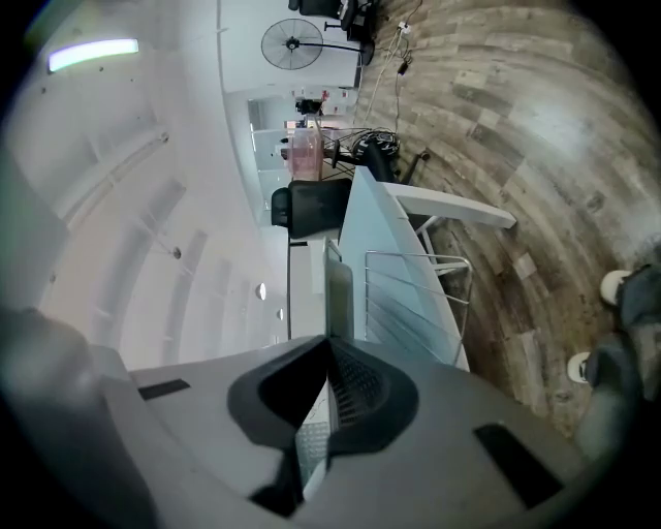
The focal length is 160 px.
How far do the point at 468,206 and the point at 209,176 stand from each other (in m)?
3.88

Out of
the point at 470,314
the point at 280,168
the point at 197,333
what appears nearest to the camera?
the point at 470,314

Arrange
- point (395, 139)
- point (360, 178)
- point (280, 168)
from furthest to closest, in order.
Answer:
point (280, 168) → point (395, 139) → point (360, 178)

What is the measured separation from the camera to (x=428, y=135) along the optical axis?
79.5cm

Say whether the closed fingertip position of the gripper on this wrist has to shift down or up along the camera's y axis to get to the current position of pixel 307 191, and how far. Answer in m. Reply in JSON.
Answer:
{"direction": "up", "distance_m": 0.634}

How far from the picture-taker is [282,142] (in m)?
3.44

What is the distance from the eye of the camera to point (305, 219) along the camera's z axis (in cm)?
120.6

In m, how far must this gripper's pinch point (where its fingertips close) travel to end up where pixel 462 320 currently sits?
0.99

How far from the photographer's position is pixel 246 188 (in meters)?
3.02

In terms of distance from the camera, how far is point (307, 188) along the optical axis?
1206 mm

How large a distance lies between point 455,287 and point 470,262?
17.4 cm

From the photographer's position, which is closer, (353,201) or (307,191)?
(353,201)

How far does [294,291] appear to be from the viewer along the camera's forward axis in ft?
3.26

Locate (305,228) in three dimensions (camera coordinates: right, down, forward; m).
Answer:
(-0.215, -0.265, 1.204)

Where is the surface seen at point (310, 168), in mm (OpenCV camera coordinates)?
(-223, -950, 1436)

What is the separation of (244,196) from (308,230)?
9.054 ft

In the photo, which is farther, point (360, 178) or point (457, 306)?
point (457, 306)

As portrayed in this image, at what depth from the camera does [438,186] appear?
812 millimetres

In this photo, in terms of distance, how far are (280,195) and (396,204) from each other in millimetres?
1171

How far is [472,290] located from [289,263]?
1.15m

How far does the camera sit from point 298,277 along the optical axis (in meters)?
1.05

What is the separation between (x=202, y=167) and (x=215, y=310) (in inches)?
130.84

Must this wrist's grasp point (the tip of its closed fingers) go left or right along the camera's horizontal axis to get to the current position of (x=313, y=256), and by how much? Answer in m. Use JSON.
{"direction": "left", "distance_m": 0.118}

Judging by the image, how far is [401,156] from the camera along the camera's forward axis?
1.13 meters

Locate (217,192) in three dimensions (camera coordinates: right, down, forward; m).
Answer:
(-2.473, -1.500, 2.740)

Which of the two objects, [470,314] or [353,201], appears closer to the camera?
[353,201]

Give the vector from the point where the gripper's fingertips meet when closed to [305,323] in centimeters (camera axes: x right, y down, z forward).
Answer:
(-15.6, 31.7, 78.4)
